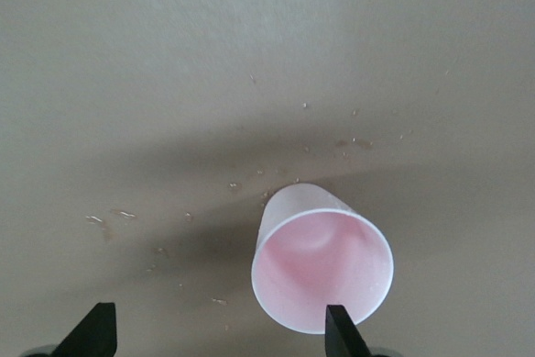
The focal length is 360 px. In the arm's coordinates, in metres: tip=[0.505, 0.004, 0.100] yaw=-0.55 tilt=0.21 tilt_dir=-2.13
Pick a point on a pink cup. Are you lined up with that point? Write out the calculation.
Pink cup: pixel (322, 256)
Spot straight below the gripper: (230, 219)
Error right in the picture ≈ 0.067 m
Error up in the picture ≈ -0.023 m
Picture right, in the arm's axes = (cos(yaw), sin(yaw)) = (cos(-0.55), sin(-0.55)) = (0.853, -0.523)
Picture up, in the arm's axes = (-sin(yaw), cos(yaw)) = (0.523, 0.853)
Move = error right · picture right + error up · picture up = 0.067 · (0.853, -0.523) + (-0.023) · (0.523, 0.853) = (0.045, -0.055) m
Goal = tip + move = (0.505, 0.004) + (0.045, -0.055) = (0.550, -0.051) m
Distance to move = √(0.045² + (-0.055)²) = 0.071 m
Lined up (within 0.02 m)? 0.071 ≥ 0.02, so no
